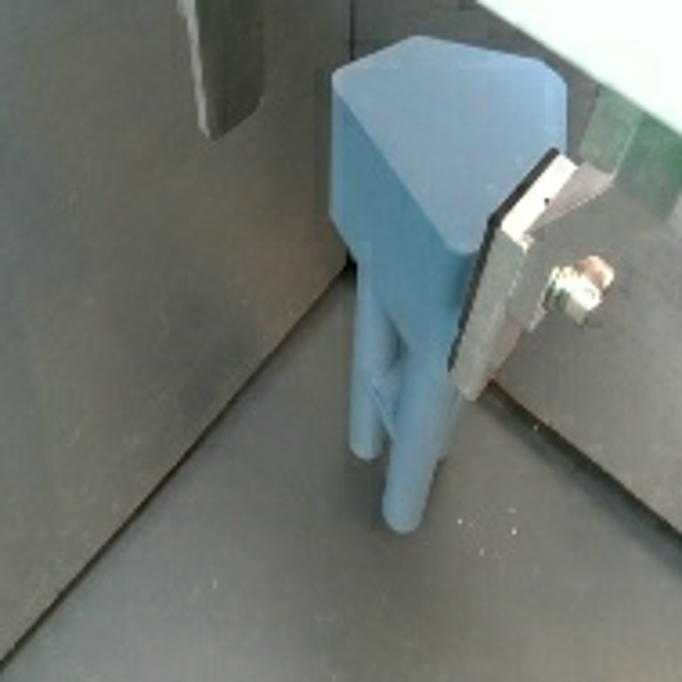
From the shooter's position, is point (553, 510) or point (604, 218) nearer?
point (604, 218)

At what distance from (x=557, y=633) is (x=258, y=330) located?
0.557 feet

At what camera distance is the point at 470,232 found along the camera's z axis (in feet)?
0.446

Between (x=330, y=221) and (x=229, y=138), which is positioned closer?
(x=229, y=138)

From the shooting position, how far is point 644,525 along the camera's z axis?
266 millimetres

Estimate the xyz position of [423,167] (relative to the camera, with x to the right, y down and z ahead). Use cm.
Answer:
(2.1, -3.3, 14.5)

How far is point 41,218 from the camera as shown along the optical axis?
0.226 m

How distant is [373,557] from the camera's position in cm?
25.5

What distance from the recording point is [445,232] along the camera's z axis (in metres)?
0.136

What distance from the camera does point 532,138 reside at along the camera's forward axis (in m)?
0.152

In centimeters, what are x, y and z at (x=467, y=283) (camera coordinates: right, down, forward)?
(3.0, -1.1, 13.9)

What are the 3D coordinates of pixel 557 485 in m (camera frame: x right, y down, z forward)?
(0.102, 0.051, 0.274)

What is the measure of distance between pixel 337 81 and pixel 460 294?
60 millimetres

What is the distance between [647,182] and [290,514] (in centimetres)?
20.1

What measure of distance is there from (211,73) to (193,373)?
0.443ft

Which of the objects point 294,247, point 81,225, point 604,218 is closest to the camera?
point 604,218

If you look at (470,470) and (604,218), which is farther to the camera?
(470,470)

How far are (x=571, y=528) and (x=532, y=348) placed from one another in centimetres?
6.4

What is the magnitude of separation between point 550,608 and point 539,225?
0.604ft

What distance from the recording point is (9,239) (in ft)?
0.718

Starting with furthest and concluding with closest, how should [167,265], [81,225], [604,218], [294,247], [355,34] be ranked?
[355,34], [294,247], [167,265], [81,225], [604,218]

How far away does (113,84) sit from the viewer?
0.242 m

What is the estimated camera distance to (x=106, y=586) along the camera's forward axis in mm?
243
